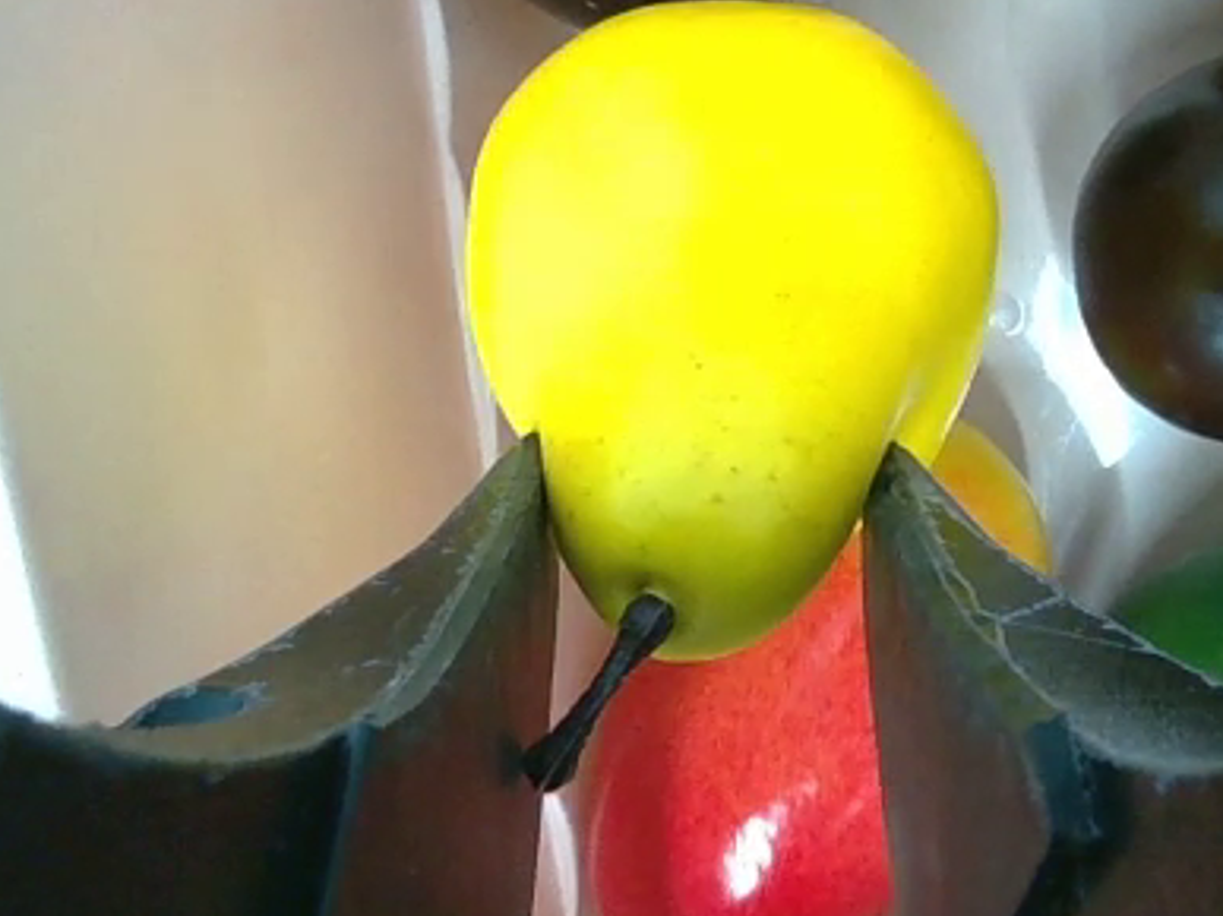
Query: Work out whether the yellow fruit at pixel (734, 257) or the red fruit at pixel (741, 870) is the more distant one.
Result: red fruit
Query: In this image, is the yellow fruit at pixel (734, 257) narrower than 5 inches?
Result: Yep.
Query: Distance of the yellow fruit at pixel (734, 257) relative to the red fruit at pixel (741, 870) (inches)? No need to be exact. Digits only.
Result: 5
